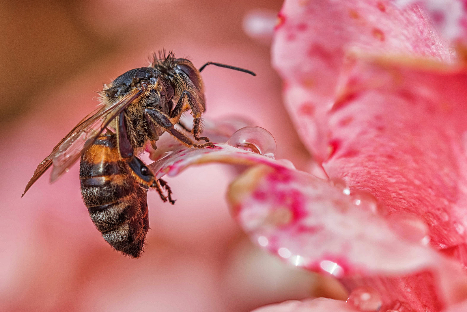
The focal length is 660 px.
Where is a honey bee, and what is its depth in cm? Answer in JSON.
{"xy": [118, 150], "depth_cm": 4.0}
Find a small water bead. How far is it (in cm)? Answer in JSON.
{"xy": [254, 141], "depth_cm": 3.6}
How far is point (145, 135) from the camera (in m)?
0.04
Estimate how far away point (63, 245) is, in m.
0.05
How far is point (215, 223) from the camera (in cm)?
5.1
